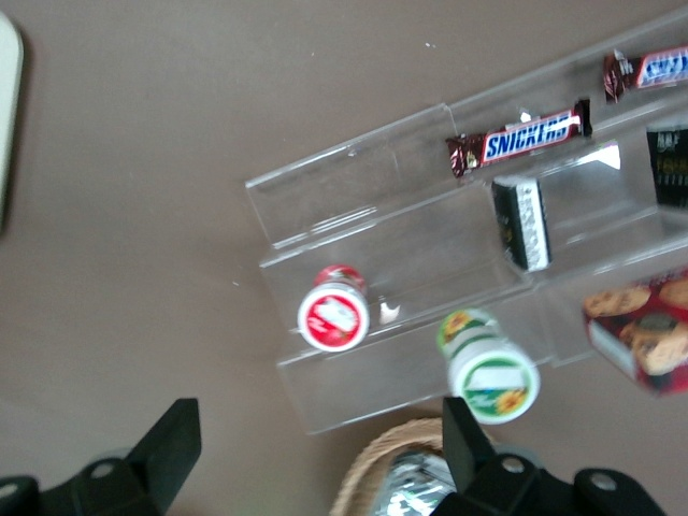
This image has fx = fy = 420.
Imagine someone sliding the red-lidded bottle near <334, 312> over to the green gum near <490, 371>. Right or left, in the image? Right
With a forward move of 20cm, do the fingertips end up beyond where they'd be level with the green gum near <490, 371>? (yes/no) Yes
